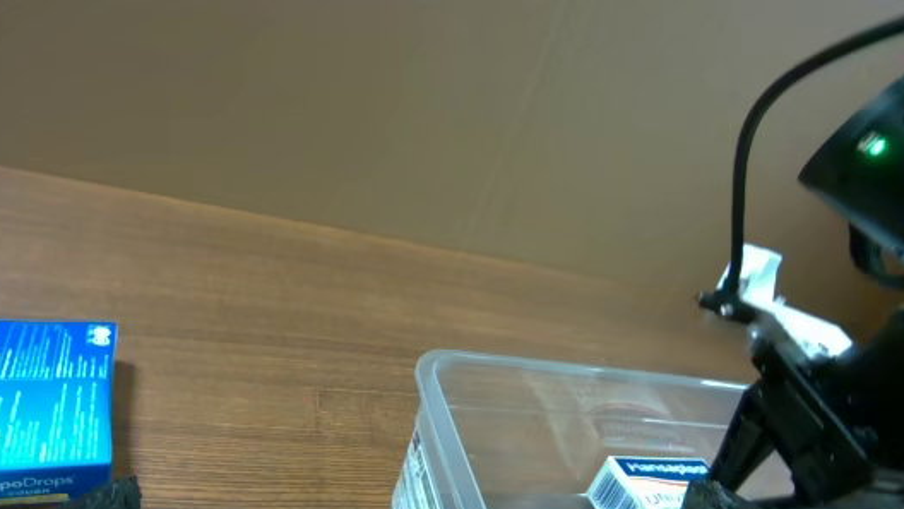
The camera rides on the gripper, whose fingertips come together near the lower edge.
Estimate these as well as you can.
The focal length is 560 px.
required lateral move for the blue box at pixel (x=7, y=439): Left.
fingertips to the container at pixel (x=524, y=420): 23 cm.
the blue box at pixel (x=7, y=439) forward separation from the fingertips along the tool axis: 12 cm.
